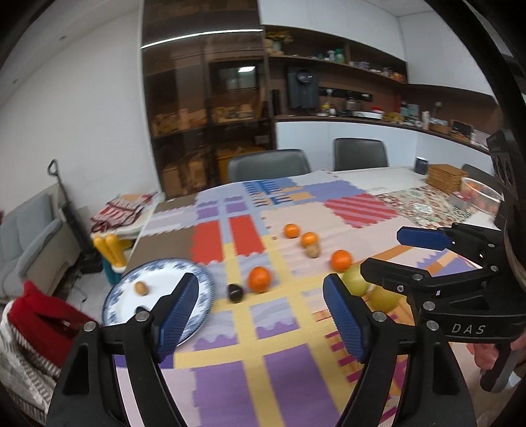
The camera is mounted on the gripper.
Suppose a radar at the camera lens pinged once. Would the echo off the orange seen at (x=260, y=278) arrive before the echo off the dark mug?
yes
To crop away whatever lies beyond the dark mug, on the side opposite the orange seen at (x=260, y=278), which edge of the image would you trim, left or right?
right
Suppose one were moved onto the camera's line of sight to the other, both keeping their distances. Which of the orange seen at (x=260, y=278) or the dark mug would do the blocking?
the orange
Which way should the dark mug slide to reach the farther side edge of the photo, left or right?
left
